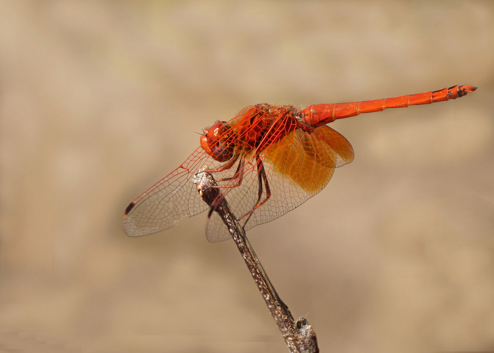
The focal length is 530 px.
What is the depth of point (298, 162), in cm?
6.5
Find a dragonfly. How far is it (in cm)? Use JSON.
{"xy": [261, 164], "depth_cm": 6.4}
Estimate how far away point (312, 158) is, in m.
0.064
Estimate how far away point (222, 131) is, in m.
0.062
